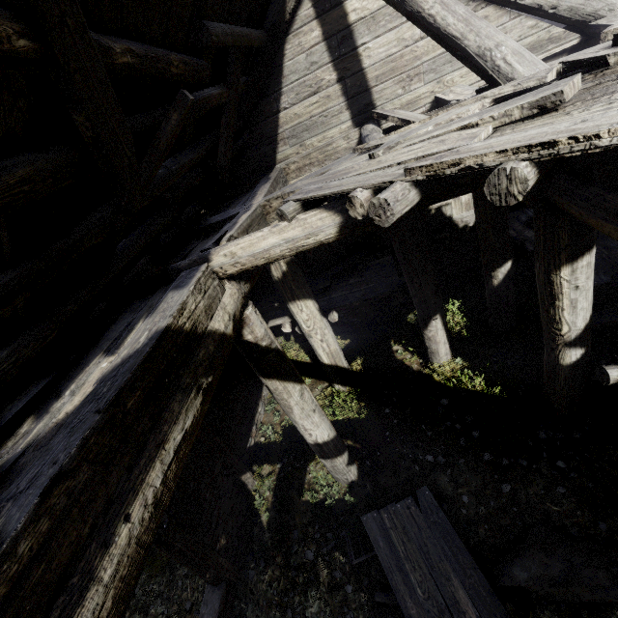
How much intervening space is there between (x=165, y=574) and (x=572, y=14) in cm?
1435

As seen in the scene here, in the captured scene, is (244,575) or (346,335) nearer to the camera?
(244,575)

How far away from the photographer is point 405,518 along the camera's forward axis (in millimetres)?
5730

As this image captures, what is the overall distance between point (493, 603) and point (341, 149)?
28.3 feet

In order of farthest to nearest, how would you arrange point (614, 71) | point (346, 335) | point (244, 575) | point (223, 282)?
point (346, 335) → point (244, 575) → point (223, 282) → point (614, 71)

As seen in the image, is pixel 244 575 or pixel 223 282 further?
pixel 244 575

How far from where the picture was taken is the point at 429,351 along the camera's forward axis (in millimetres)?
7277

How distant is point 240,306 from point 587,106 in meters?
3.53

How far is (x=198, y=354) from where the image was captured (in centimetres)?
293

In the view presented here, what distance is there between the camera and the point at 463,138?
7.75ft

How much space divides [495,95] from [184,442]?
448cm

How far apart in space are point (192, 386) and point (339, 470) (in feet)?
15.4

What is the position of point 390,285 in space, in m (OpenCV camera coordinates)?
(1.86, -0.54, 7.05)

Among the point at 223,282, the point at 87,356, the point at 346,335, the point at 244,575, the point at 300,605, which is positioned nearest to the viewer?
the point at 87,356

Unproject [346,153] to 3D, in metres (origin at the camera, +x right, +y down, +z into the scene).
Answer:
(0.84, -3.51, 6.95)

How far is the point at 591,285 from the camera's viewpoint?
12.3 feet

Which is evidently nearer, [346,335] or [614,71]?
[614,71]

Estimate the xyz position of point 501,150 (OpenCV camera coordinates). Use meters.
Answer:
(1.11, -0.92, 1.78)

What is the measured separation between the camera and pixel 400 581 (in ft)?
17.5

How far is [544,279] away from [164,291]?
4.64m

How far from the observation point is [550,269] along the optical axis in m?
3.66

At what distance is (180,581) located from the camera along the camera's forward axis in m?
7.39

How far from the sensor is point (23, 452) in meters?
2.20
